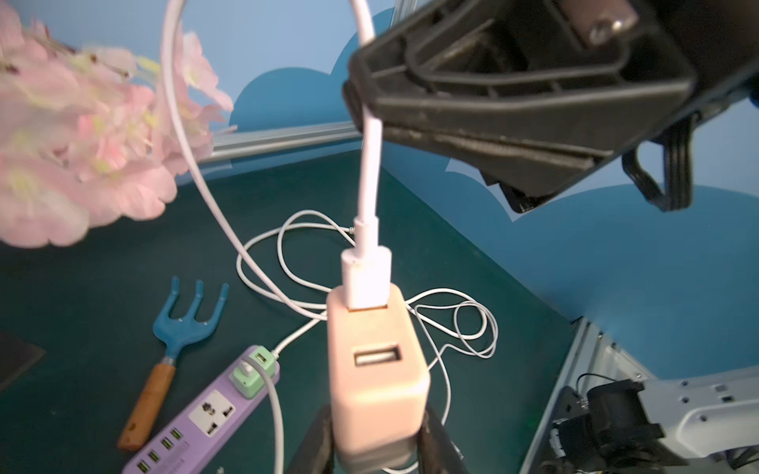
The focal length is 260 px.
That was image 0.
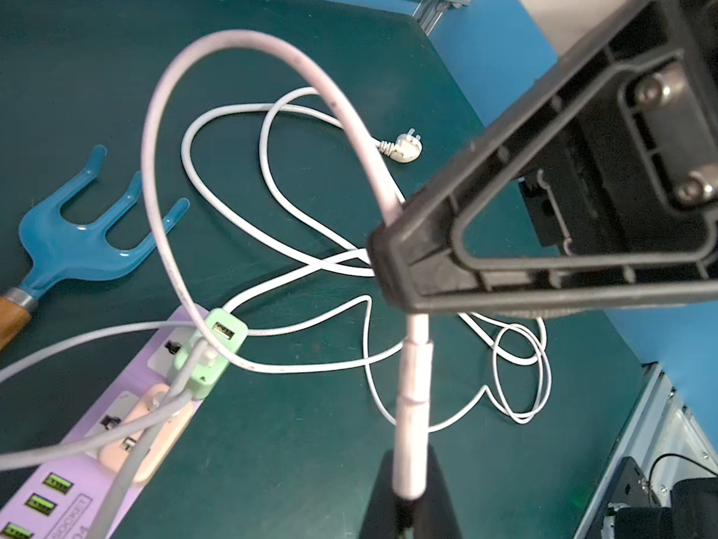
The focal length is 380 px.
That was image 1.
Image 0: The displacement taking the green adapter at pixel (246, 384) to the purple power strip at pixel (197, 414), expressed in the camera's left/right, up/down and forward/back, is 49 mm left, 26 mm down and 7 mm back.
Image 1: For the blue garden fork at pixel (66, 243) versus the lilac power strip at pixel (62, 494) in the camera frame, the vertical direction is up.
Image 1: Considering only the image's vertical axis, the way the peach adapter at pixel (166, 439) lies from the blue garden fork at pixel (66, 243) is down.
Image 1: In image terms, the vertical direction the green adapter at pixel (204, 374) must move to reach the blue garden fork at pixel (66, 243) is up.
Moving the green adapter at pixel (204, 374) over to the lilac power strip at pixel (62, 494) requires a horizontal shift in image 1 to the left.
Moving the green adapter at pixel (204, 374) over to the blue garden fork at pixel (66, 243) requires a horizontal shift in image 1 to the left.
